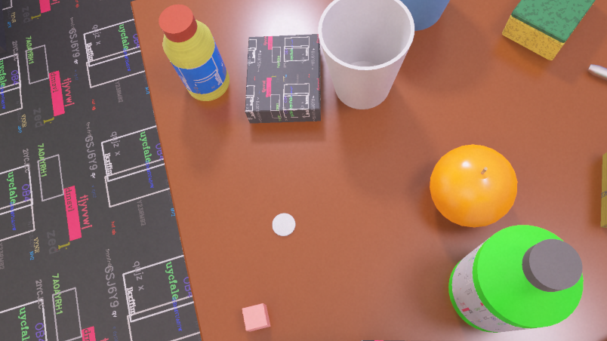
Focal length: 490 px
How far from the camera would you say the cube at (256,317) is? Reply in plain English.
It's 41.3 cm away.
How far is the cup at (365,43) to the spot at (466,206)? Reply in plain English.
The distance is about 19.1 cm.
Please tell me the depth of the spot at (288,90) as seen from the camera. Reply in plain English.
Close to 47.6 cm.
How far back from the lens is the box at (283,79)? Reply in plain English.
That's 48.1 cm.
How much distance separates the camera from the coin at (284,224)? Reply in plain English.
I'd say 45.6 cm.
The cup at (365,43) — depth? Reply in plain English.
It's about 48.3 cm away.
